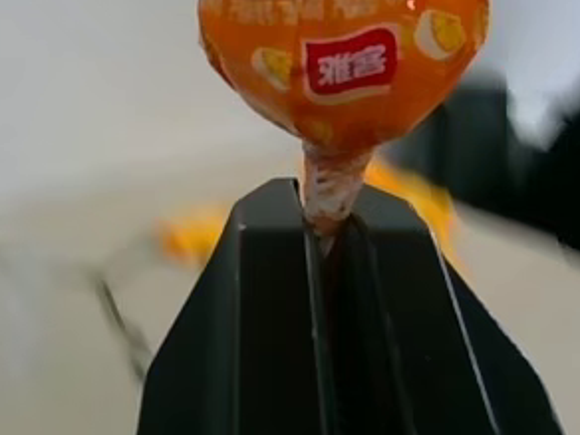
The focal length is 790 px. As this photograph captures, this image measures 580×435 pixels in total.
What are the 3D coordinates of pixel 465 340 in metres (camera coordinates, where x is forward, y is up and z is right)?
(0.069, -0.011, 0.015)

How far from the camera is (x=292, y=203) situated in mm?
88

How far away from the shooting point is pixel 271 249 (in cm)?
7.9

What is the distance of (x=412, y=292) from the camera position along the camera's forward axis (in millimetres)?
74

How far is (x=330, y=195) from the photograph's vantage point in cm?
8.7

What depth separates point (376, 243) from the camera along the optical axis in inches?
3.18

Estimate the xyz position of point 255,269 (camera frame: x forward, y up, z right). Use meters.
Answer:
(0.077, -0.005, -0.003)

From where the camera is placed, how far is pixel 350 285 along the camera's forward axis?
0.078m

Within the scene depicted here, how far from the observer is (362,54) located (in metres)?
0.076

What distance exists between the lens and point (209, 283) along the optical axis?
7.7 cm

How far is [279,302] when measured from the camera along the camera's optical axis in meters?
0.073

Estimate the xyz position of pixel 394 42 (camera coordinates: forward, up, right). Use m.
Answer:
(0.076, 0.017, 0.010)

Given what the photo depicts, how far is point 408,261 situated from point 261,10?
0.029m
